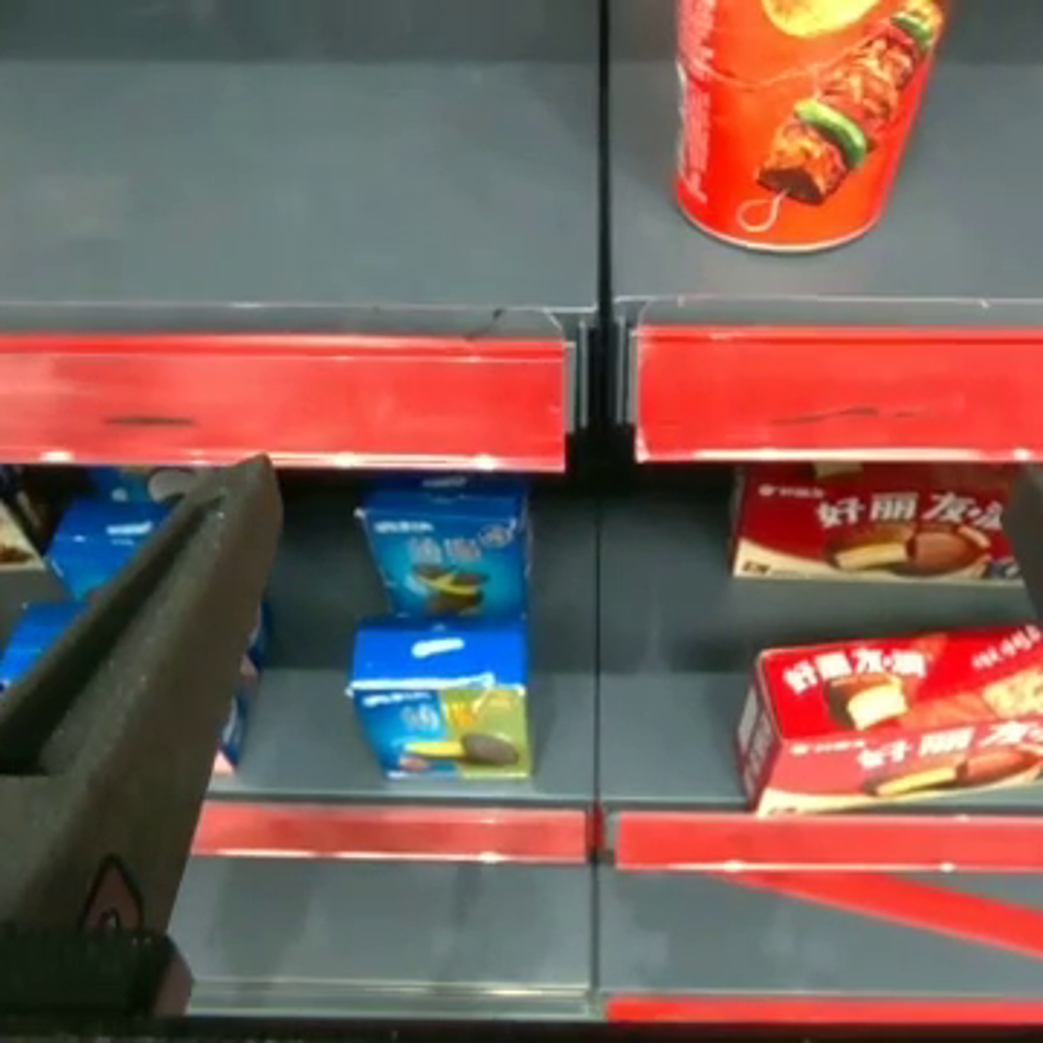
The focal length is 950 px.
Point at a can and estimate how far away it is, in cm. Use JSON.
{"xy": [801, 70], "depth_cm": 23.6}
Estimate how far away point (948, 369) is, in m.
0.262
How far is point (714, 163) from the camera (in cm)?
26.4
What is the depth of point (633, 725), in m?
0.600
